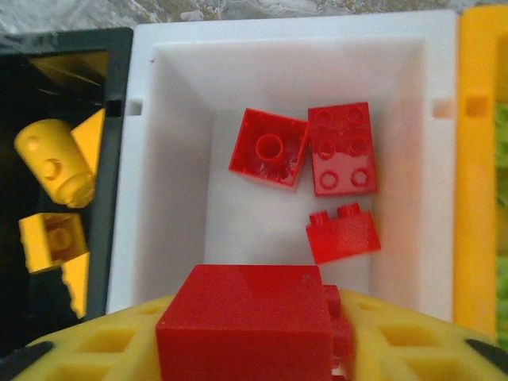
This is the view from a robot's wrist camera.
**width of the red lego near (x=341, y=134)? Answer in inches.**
Around 1.2 inches, I'd say.

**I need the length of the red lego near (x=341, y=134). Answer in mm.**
around 47 millimetres

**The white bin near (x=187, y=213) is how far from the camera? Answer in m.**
The camera is 0.163 metres from the white bin near (x=187, y=213).

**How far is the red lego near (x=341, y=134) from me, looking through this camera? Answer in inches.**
The red lego near (x=341, y=134) sits about 6.4 inches away.

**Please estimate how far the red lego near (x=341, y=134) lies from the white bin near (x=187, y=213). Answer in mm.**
~91 millimetres

